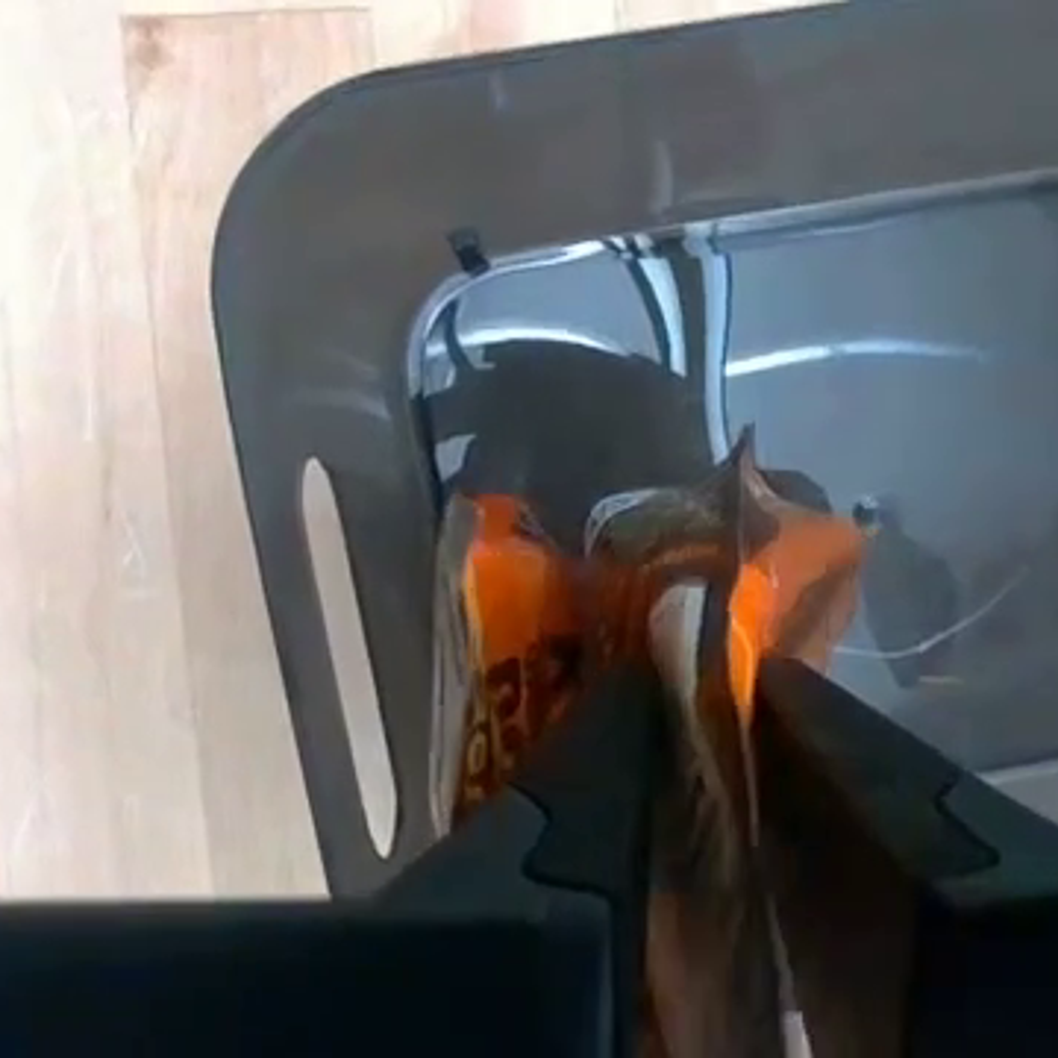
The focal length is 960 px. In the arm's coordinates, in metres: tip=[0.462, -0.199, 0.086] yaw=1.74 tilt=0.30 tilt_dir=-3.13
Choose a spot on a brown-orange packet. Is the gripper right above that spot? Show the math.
Brown-orange packet: at (624, 633)
Going straight down, the gripper lands at: (686, 692)
Gap right in the image ≈ -0.008 m
Gap up in the image ≈ 0.007 m
Image right, in the arm's axes = (cos(yaw), sin(yaw)) = (cos(1.74), sin(1.74)) = (-0.168, 0.986)
Image up, in the arm's axes = (-sin(yaw), cos(yaw)) = (-0.986, -0.168)
Move = gap right · image right + gap up · image up = -0.008 · (-0.168, 0.986) + 0.007 · (-0.986, -0.168) = (-0.006, -0.009) m
New position = tip + move = (0.462, -0.199) + (-0.006, -0.009) = (0.456, -0.208) m
Distance to move = √((-0.006)² + (-0.009)²) = 0.011 m
Lined up (within 0.02 m)? 0.011 < 0.02, so yes
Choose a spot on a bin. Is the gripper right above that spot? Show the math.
Bin: at (977, 386)
Going straight down, the gripper lands at: (686, 692)
Gap right in the image ≈ 0.070 m
Gap up in the image ≈ 0.044 m
Image right, in the arm's axes = (cos(yaw), sin(yaw)) = (cos(1.74), sin(1.74)) = (-0.168, 0.986)
Image up, in the arm's axes = (-sin(yaw), cos(yaw)) = (-0.986, -0.168)
Move = gap right · image right + gap up · image up = 0.070 · (-0.168, 0.986) + 0.044 · (-0.986, -0.168) = (-0.055, 0.062) m
New position = tip + move = (0.462, -0.199) + (-0.055, 0.062) = (0.407, -0.137) m
Distance to move = √((-0.055)² + 0.062²) = 0.083 m
Lined up (within 0.02 m)? 0.083 ≥ 0.02, so no
